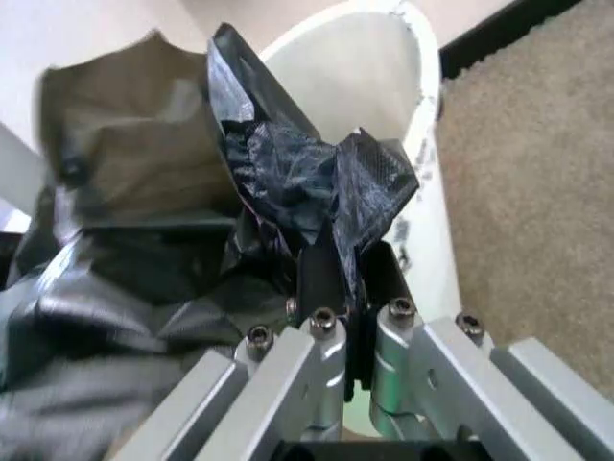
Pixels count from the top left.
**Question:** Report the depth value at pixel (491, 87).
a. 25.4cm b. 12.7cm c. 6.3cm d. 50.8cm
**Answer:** d

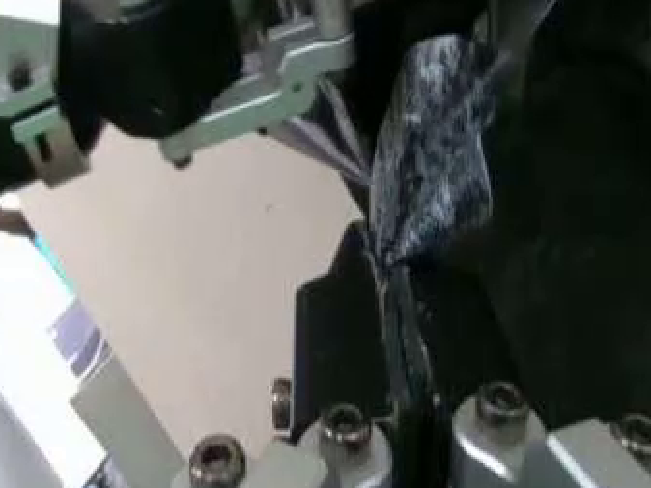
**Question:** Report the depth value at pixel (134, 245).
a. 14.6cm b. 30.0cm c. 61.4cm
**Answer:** c

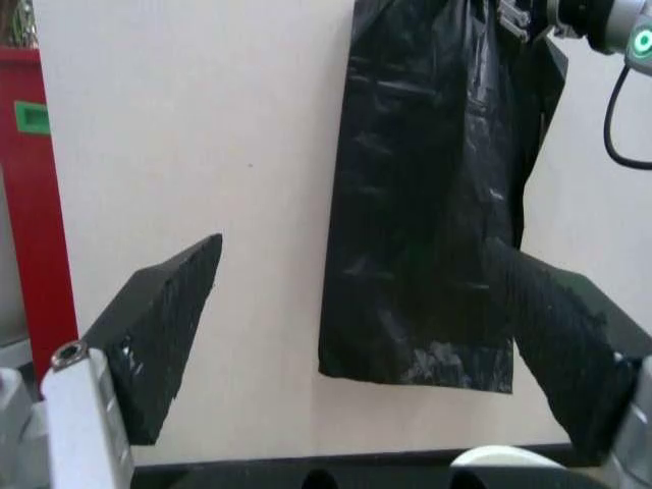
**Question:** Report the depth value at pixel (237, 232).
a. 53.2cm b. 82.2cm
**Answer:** a

